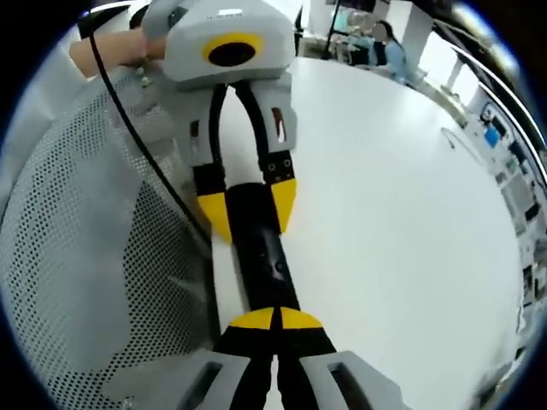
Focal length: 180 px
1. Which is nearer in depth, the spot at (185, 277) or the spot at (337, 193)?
The spot at (185, 277)
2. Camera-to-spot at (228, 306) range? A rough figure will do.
Approx. 13 centimeters
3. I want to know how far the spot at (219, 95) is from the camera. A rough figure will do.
Approx. 10 centimeters
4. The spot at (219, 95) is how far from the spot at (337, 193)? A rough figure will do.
Approx. 15 centimeters
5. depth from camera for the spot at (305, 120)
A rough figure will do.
Approx. 25 centimeters
